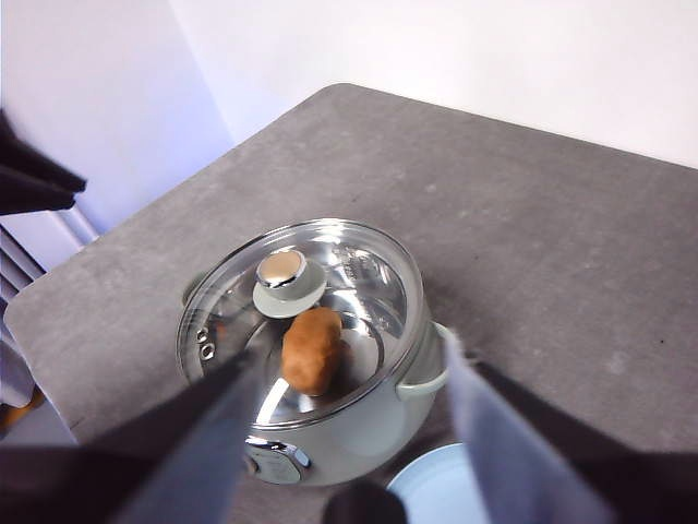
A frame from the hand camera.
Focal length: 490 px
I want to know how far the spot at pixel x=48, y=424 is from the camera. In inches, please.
It's about 60.8 inches away.
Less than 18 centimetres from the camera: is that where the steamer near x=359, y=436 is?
No
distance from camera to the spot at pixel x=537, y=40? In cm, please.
That's 71.9 centimetres.
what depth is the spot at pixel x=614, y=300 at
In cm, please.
The depth is 55.6 centimetres.
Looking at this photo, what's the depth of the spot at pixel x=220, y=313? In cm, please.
The camera is 51.6 centimetres from the spot at pixel x=220, y=313.
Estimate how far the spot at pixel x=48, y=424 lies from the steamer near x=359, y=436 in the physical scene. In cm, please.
Around 153.4 centimetres.
